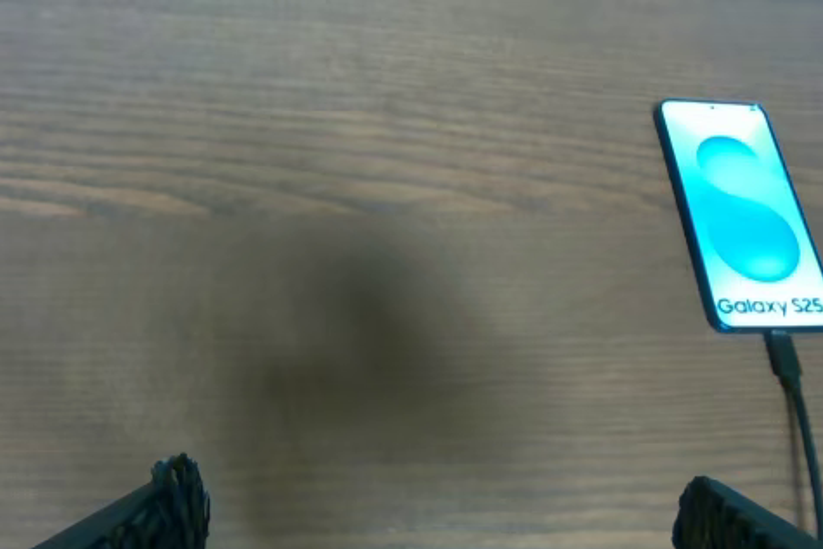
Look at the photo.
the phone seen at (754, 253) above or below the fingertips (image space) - Above
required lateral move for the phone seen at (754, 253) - Right
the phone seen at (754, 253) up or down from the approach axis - Down
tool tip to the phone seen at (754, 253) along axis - 22.7 cm
